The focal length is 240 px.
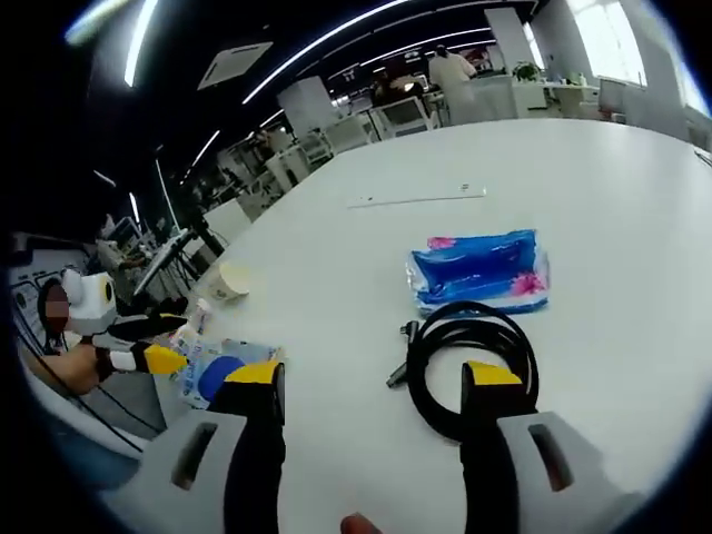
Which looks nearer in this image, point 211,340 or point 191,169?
point 211,340

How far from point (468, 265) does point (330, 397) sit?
18.2 centimetres

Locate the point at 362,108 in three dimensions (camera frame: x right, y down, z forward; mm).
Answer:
(-71, -2231, 2927)

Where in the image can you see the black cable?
(417,374)

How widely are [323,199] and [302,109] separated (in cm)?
528.1

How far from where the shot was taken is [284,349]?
0.804ft

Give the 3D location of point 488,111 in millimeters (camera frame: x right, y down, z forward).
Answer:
(749, -916, 1088)

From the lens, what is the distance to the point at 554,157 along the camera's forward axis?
0.335 m

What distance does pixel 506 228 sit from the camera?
10.18 inches

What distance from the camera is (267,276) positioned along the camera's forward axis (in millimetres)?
413

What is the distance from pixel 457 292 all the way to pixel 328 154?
3.849 meters

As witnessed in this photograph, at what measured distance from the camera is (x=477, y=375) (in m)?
0.084

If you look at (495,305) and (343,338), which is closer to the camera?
(495,305)

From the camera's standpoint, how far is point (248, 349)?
25.9cm

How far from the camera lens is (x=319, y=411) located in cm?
18.0

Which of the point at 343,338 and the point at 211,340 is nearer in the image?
the point at 343,338

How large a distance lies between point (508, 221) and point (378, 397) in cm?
25.9

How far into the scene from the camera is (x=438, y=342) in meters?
0.184
